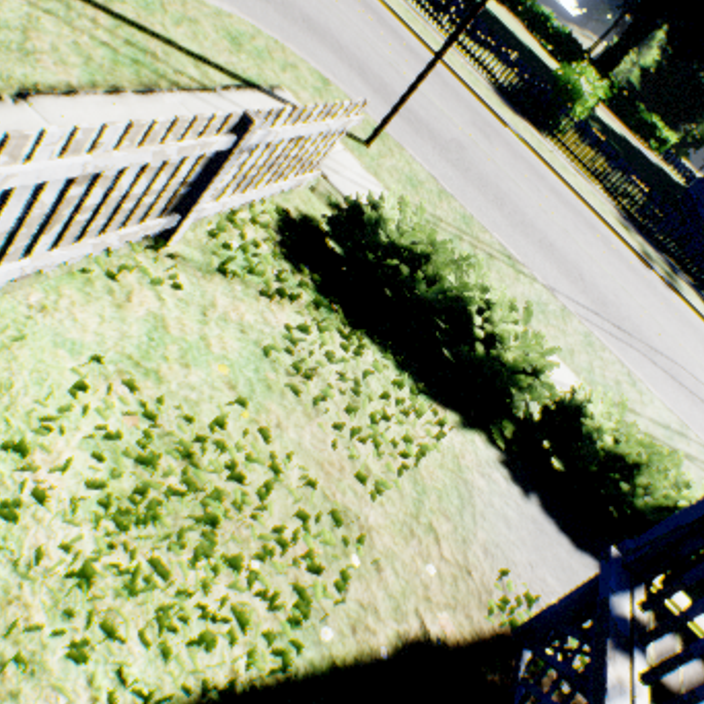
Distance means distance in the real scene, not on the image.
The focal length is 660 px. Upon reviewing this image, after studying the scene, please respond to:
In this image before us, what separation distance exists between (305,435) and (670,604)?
275 centimetres

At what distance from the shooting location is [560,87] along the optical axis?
65.9ft

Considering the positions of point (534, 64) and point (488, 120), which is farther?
point (534, 64)

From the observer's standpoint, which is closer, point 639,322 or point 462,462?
point 462,462

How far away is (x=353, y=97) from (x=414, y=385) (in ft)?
20.2

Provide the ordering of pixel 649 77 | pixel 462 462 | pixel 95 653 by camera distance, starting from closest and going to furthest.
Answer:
pixel 95 653 < pixel 462 462 < pixel 649 77

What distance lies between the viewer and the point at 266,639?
377 cm

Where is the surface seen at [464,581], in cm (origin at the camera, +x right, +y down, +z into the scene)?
(86, 167, 495)

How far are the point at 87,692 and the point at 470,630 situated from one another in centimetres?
252

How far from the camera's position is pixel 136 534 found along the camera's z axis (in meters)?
3.72

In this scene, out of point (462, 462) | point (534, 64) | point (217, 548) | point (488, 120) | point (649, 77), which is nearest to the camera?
point (217, 548)

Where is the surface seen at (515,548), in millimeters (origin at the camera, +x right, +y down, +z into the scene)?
(1411, 1636, 5582)

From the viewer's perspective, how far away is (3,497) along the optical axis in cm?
345

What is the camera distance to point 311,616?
402 centimetres

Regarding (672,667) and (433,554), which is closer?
(672,667)

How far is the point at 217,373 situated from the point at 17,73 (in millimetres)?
2960

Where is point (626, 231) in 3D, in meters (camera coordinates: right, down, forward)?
(8.37, -3.65, 18.74)

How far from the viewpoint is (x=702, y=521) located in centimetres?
397

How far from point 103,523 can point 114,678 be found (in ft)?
2.40

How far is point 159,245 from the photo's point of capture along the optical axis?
17.2 ft

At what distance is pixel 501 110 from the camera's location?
1851 cm

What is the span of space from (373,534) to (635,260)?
15.2 m

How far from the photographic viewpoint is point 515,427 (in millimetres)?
6574
